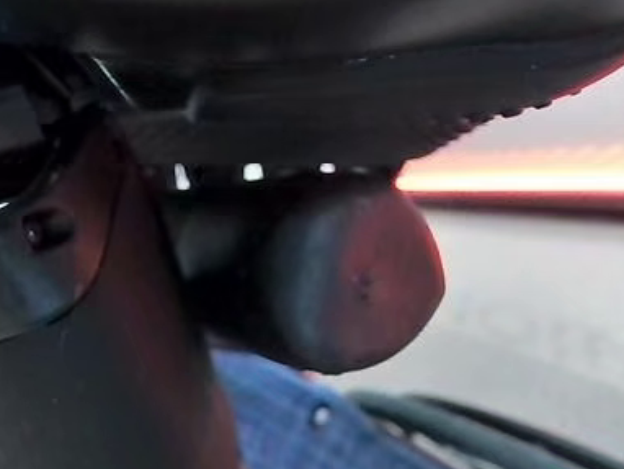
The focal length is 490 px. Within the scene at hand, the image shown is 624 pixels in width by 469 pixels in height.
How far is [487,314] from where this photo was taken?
987 mm

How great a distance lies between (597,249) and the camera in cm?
92.5

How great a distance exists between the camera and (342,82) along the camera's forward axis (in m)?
0.07

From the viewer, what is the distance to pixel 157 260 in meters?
0.07

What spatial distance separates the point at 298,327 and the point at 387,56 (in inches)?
1.66

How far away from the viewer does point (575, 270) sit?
925 millimetres

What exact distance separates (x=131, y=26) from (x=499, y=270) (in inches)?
41.60

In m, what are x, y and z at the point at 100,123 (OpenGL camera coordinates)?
(-0.028, 0.015, -0.065)

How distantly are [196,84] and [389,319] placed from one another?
0.05m

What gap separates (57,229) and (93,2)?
0.082 ft

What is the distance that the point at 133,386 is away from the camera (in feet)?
0.21

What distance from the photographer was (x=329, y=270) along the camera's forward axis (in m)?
0.09

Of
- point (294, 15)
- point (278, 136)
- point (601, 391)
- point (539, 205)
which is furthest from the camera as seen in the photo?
point (539, 205)

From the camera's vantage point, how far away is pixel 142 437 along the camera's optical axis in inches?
2.57

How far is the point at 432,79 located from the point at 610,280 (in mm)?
929

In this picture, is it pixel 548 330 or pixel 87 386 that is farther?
pixel 548 330

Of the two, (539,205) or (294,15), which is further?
(539,205)

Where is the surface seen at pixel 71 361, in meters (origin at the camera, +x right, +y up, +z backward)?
(-0.032, -0.016, -0.059)

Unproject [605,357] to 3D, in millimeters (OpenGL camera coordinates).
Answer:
(432, -187, -798)

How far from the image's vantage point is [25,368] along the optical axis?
5.7cm

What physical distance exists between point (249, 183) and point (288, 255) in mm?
18

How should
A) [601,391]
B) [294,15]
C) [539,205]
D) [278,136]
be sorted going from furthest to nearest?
[539,205] → [601,391] → [278,136] → [294,15]

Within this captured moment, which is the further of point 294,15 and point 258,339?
point 258,339
